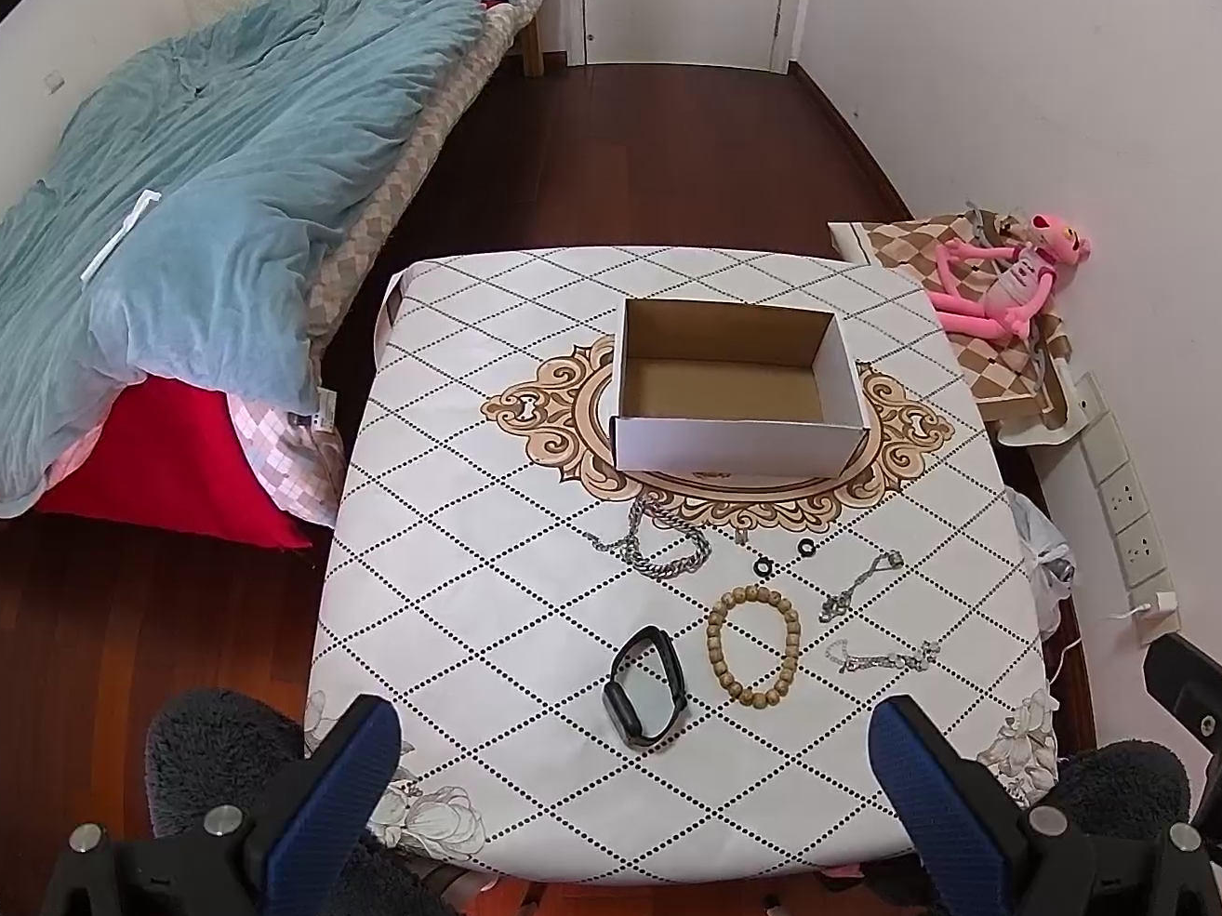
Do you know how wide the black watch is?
about 5.5 centimetres
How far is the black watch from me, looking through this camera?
about 38.0 centimetres
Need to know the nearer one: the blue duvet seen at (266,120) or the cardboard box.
the cardboard box
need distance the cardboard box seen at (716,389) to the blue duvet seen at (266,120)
about 79.1 centimetres
